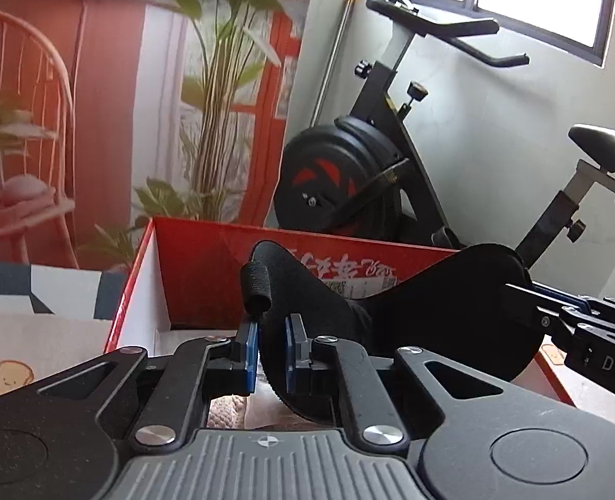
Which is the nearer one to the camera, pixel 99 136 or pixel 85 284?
pixel 85 284

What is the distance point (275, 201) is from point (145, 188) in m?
0.66

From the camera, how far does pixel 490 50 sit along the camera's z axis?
975 mm

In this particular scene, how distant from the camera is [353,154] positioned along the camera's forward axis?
107.5cm

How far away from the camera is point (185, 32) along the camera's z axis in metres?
0.58

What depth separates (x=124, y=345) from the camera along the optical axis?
0.20 meters

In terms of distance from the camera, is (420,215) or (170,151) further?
(420,215)

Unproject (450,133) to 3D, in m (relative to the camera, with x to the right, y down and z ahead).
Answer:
(0.472, -0.372, 1.158)

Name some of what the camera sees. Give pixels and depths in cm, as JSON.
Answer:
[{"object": "open red box", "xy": [194, 264], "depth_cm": 32.5}, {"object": "black eye mask", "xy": [447, 315], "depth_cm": 20.6}]

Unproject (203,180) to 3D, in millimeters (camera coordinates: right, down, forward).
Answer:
(-221, -148, 790)

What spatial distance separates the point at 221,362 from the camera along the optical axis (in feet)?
0.33

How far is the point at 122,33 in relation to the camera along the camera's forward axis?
0.50 meters

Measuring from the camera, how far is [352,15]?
124.1 centimetres

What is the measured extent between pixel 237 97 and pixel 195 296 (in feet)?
1.75

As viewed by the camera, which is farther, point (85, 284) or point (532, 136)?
point (532, 136)

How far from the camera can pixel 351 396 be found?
7.5 cm

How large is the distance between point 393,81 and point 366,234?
464mm

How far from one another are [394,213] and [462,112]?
418 millimetres
